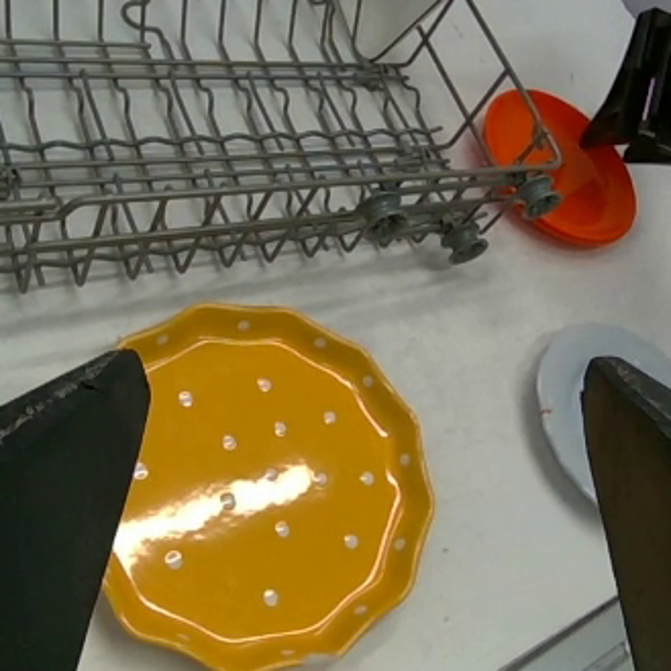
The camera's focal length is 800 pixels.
Prompt: Holding the camera still, in which sideways direction must the dish rack @ (88, 66) be moved to be centred in the image?
Response: right

Prompt: Is the direct distance between the yellow plate @ (274, 525) and the gripper's fingertips at most 0.1 m?
Response: no

Prompt: Moving the white plate @ (559, 378) horizontally to reach the dish rack @ (88, 66): right or left?
Response: left

Prompt: From what you can see on screen, is the dish rack @ (88, 66) up or down from the white plate @ (559, 378)?
Response: up

